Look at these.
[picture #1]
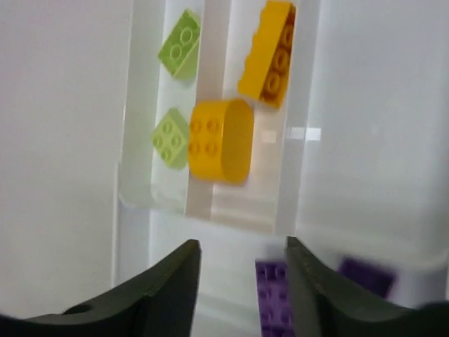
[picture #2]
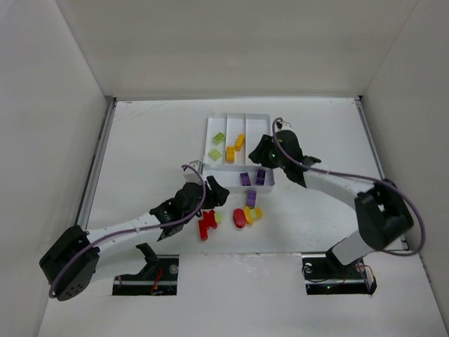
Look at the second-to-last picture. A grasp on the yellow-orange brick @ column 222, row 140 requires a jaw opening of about 4.7 cm.
